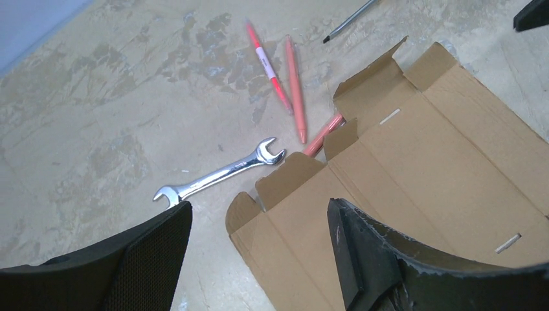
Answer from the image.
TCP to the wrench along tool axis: 4.6 inches.
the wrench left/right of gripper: Left.
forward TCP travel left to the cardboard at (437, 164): 4.6 inches.
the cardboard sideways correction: 7.2 inches right.
